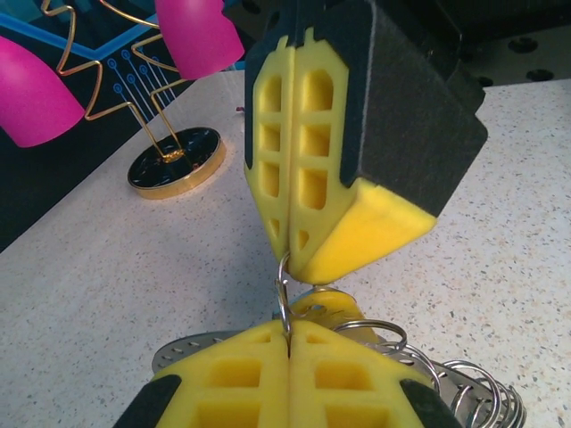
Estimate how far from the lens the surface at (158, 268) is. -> The range from the camera to the surface at (158, 268) is 398 mm.
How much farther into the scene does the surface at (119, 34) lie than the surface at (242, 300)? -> Relative to the surface at (242, 300), the surface at (119, 34) is further back by 301 mm.
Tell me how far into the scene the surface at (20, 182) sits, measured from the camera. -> By my estimate, the surface at (20, 182) is 529 mm from the camera.
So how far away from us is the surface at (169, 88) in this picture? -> The image puts the surface at (169, 88) at a depth of 754 mm.
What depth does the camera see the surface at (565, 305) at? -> The surface at (565, 305) is at a depth of 250 mm.
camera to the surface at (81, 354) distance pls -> By my estimate, the surface at (81, 354) is 341 mm from the camera.
